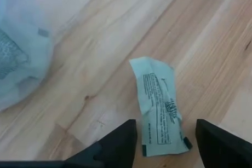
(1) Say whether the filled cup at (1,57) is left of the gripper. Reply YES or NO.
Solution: YES
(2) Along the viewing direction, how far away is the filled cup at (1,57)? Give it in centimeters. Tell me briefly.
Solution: Approximately 9.5 cm.
